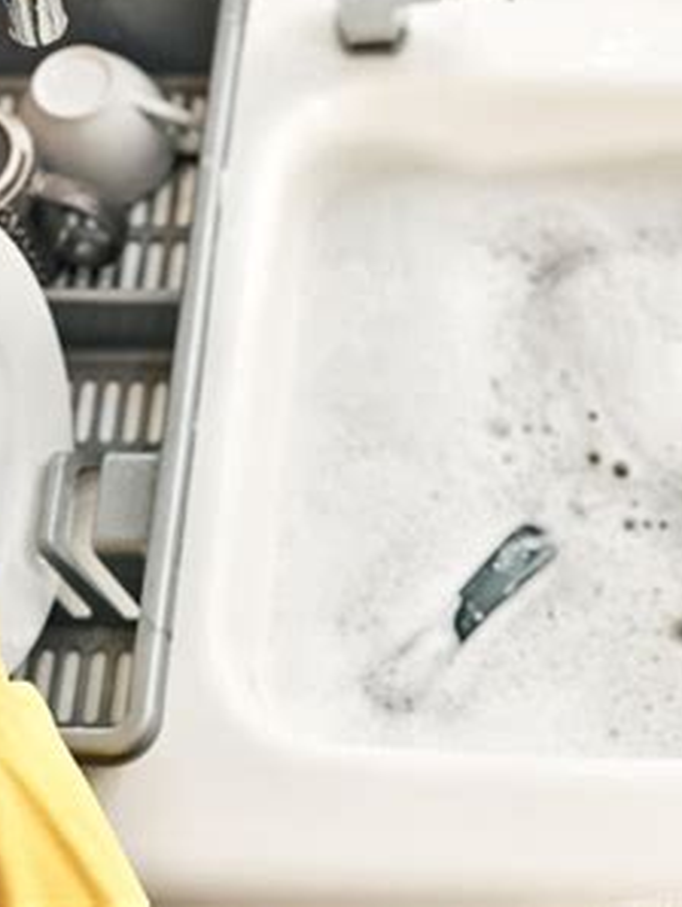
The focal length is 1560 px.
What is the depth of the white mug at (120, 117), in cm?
108.5
